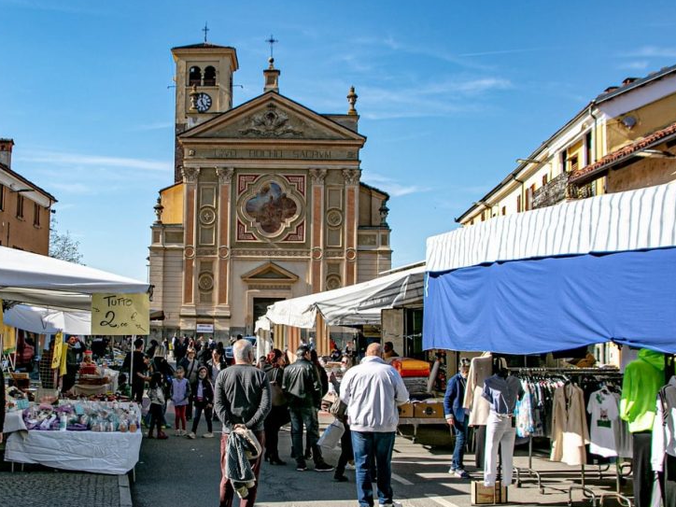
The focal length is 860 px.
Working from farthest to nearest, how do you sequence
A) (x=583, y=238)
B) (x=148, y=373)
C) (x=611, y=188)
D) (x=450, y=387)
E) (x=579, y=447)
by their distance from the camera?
(x=611, y=188) → (x=148, y=373) → (x=450, y=387) → (x=579, y=447) → (x=583, y=238)

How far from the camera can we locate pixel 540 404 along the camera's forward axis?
9.75 m

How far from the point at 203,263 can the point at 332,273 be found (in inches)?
295

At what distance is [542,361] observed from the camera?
14941 millimetres

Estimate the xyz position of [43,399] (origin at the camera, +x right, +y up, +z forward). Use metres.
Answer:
(-4.32, -2.14, 12.30)

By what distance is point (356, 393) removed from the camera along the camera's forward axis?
8688mm

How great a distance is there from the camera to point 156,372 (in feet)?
53.0

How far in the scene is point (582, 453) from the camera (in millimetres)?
9421

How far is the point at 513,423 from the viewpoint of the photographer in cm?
984

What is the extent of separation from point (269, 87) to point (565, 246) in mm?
46455

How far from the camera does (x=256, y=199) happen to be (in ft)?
162

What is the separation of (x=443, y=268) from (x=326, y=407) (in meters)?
10.0

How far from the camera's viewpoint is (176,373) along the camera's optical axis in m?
15.6

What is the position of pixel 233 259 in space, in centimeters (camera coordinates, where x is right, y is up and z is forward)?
(-599, -32, 4898)

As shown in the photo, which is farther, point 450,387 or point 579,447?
point 450,387

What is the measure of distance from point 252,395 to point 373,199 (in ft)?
146

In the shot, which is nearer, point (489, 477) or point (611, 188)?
point (489, 477)

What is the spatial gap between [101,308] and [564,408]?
18.9ft

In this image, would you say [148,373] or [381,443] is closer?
[381,443]

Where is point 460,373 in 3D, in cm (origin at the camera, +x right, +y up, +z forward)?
(170, -166, 1198)

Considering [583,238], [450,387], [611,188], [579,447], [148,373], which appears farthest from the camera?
[611,188]

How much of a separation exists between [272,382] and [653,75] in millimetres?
19816

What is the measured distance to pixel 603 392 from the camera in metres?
9.30
